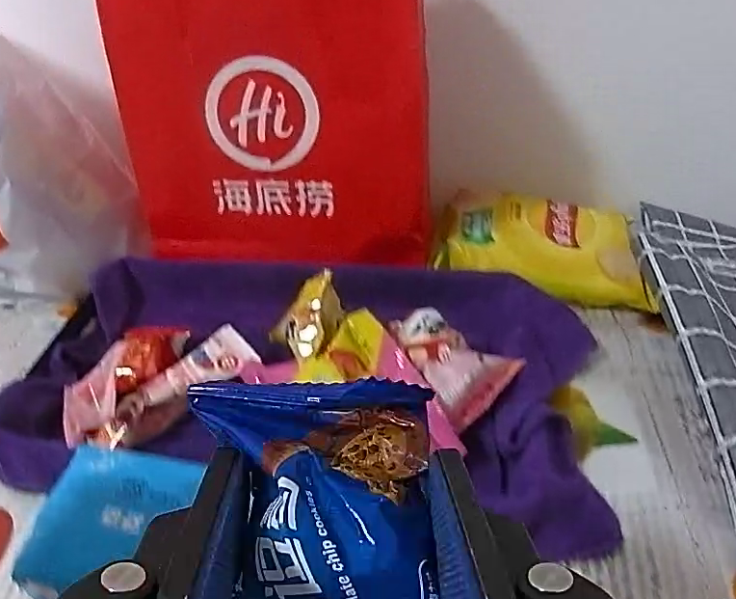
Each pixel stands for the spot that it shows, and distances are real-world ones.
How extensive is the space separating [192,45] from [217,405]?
13.23 inches

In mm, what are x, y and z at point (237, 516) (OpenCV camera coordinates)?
(-22, 37, 96)

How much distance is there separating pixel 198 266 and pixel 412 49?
240 millimetres

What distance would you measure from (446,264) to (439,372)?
0.453 ft

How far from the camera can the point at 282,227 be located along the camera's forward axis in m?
0.448

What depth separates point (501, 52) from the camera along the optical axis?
473 millimetres

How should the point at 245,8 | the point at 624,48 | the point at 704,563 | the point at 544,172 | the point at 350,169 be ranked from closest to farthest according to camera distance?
1. the point at 704,563
2. the point at 245,8
3. the point at 350,169
4. the point at 624,48
5. the point at 544,172

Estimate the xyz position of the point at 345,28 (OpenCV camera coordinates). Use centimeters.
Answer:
(-1.3, -17.4, 35.3)

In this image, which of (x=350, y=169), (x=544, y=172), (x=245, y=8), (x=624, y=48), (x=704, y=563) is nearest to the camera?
(x=704, y=563)

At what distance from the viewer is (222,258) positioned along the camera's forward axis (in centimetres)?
47.2

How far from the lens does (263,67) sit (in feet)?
1.239

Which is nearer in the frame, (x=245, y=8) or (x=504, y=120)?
(x=245, y=8)

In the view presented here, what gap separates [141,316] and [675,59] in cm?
51.8

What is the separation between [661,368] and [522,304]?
116 millimetres

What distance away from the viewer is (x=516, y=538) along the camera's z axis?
3.38 inches

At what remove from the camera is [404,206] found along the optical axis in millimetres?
421

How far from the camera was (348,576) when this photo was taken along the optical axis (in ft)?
0.313

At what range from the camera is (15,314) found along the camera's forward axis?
1.570ft

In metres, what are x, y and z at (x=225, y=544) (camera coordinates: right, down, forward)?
(-0.022, 0.039, 0.087)

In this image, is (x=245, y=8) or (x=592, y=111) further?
(x=592, y=111)

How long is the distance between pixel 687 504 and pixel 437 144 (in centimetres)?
36.6

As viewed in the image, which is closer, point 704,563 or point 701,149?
point 704,563

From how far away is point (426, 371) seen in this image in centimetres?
34.2
